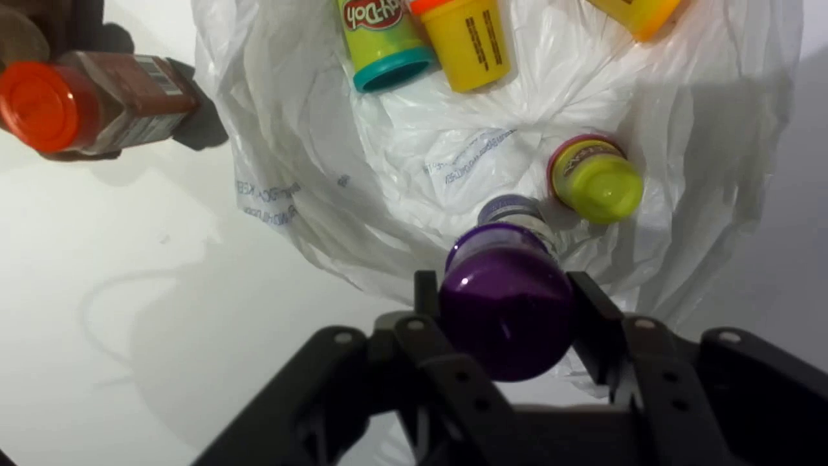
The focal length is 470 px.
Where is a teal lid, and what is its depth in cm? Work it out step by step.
Pixel: (403, 65)
Edges: (355, 85), (433, 54)
Span in pixels = sqrt((433 - 355)^2 + (85 - 54)^2) = 84 px
Real span ≈ 4.8 cm
Depth = focal length * real span / span in pixels = 470 * 4.8 / 84 = 26.9 cm
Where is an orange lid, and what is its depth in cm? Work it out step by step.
Pixel: (50, 112)
Edges: (50, 65), (50, 152)
Span in pixels = 152 - 65 = 87 px
Real span ≈ 4.2 cm
Depth = focal length * real span / span in pixels = 470 * 4.2 / 87 = 22.7 cm
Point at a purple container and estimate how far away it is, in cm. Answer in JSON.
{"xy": [507, 299], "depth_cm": 14.3}
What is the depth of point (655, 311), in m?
0.276
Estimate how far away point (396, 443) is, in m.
0.419
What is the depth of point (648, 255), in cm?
27.9
